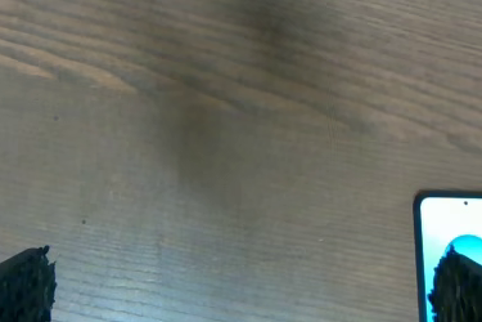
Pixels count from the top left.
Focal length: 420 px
(1) Tell me which way, left or right, the TCP should go for the phone. Format: JSON
Solution: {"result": "right"}
(2) What's the camera's distance to the phone in inches? Format: JSON
Solution: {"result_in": 12.0}
